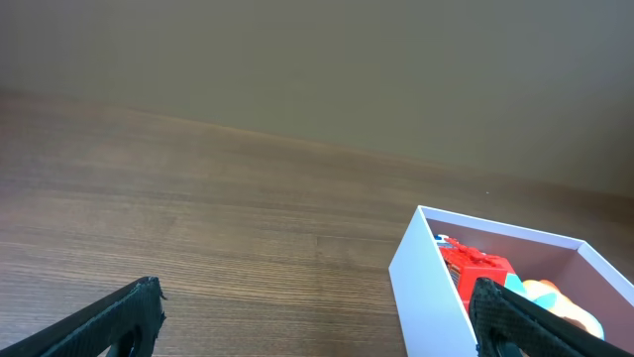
How far does the TCP still need to travel forward to reach the level of the red toy at pixel (472, 264)? Tell me briefly.
The red toy at pixel (472, 264): 13.7 centimetres.

How far is the red toy at pixel (472, 264) displaced sideways from the gripper fingers? Tell me briefly.
12.8 centimetres to the right or so.

